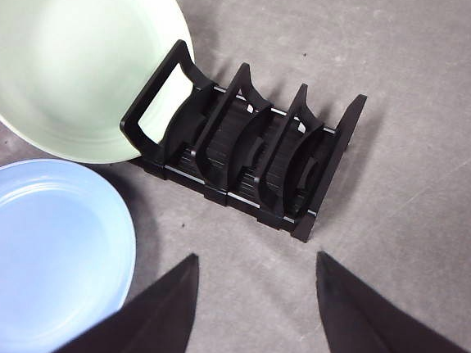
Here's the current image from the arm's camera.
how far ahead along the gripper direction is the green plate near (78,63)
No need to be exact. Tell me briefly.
25 cm forward.

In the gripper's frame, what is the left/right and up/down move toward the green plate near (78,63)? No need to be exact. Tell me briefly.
Go 16 cm to the left and 5 cm up.

